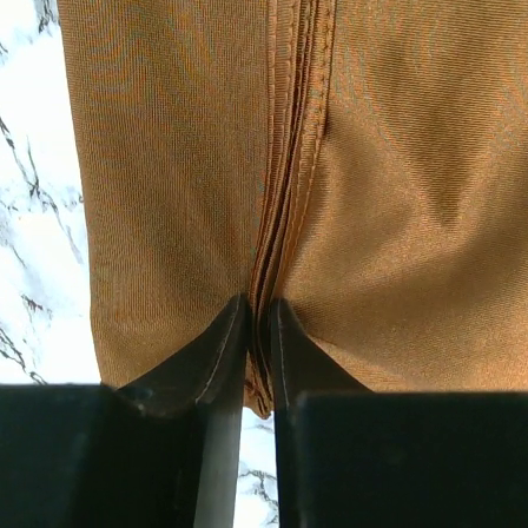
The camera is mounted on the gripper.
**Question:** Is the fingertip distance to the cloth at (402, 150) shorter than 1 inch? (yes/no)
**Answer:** no

